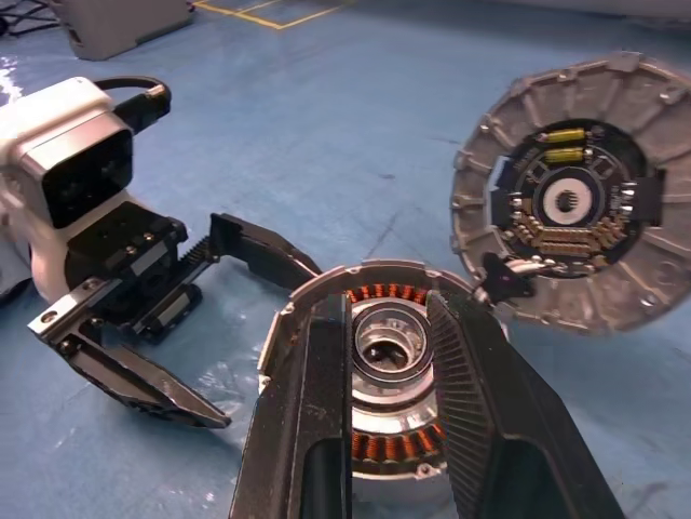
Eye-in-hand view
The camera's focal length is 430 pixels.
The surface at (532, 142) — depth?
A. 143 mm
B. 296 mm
A
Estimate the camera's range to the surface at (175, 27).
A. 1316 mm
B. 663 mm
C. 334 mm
B
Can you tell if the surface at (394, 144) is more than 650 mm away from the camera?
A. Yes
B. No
B
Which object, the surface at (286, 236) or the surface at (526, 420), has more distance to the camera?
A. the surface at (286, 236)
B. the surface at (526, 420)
A
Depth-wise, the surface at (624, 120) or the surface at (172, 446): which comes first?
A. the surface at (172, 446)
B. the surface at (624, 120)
B
